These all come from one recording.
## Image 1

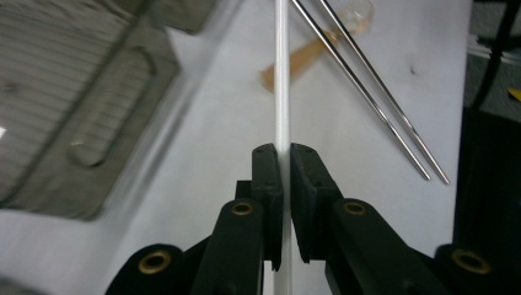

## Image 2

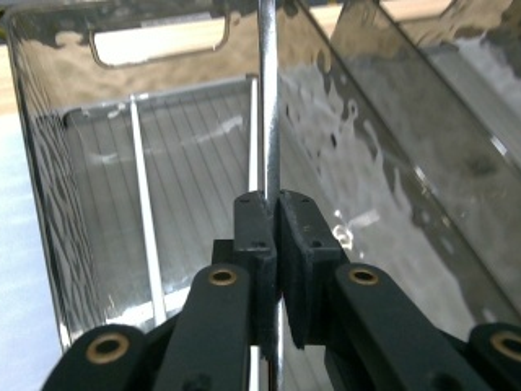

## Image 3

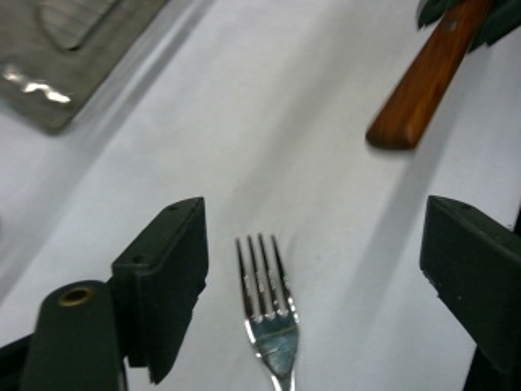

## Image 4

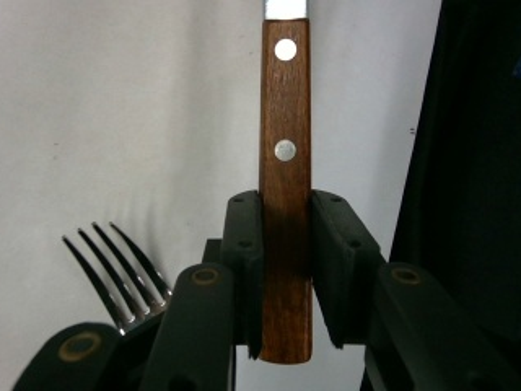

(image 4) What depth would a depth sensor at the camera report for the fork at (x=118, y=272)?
13.6 centimetres
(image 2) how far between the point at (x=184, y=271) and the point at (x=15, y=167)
12.3 centimetres
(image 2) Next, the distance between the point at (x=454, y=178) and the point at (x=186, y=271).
16.0 centimetres
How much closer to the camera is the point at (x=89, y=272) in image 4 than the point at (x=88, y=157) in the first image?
2.9 centimetres
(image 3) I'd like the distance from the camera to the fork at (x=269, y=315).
17.2 centimetres
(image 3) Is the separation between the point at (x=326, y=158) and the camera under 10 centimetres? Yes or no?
No
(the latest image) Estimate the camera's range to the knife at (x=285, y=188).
8.8 centimetres
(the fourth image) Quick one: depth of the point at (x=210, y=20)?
14.6 centimetres
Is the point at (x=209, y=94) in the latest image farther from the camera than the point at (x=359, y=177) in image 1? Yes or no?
No
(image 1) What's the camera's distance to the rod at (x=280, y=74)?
9.1 centimetres
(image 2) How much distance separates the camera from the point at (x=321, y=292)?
7.7 centimetres
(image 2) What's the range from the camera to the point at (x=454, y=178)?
20.4 centimetres
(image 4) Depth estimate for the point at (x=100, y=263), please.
13.5 centimetres
